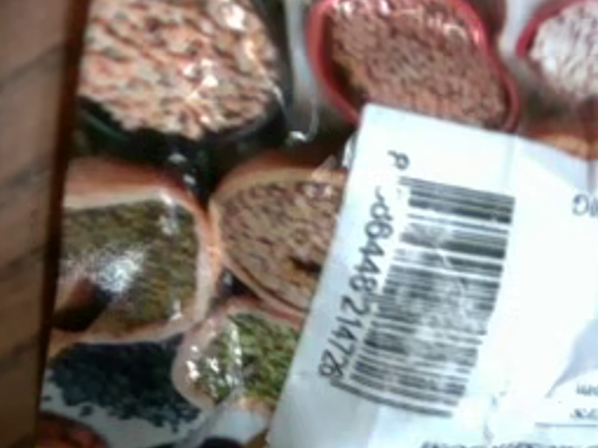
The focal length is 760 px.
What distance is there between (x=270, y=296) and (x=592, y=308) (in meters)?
0.043

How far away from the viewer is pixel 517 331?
0.092 meters

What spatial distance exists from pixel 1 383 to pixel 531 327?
6.1 cm

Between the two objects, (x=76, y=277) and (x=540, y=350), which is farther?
(x=540, y=350)

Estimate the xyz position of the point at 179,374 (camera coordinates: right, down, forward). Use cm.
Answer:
(-1.2, 1.5, 7.6)

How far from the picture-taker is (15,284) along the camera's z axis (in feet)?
0.207

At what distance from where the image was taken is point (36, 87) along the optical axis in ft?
0.192

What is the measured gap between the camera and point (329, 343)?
0.272ft

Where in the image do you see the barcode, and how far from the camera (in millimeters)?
(435, 289), 86 millimeters

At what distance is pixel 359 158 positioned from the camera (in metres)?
0.079

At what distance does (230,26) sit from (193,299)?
26mm

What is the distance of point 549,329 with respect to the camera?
0.310ft

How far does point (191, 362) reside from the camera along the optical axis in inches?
3.00

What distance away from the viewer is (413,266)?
84mm

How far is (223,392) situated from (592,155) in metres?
0.052

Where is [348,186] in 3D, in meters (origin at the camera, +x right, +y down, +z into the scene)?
(0.005, -0.004, 0.079)

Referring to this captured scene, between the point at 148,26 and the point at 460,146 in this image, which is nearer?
the point at 148,26
